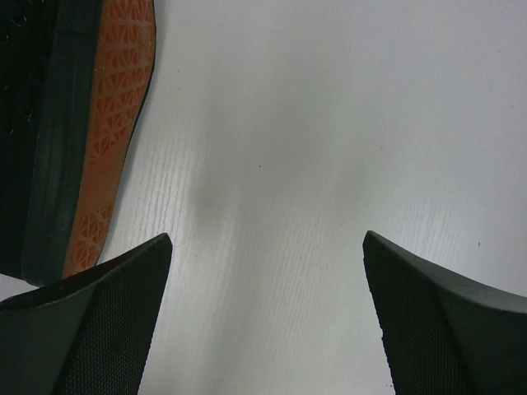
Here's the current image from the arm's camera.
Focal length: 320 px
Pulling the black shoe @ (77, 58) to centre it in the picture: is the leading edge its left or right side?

right

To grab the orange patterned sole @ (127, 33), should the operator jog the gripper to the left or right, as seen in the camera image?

left

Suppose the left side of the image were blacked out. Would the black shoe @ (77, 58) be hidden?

yes

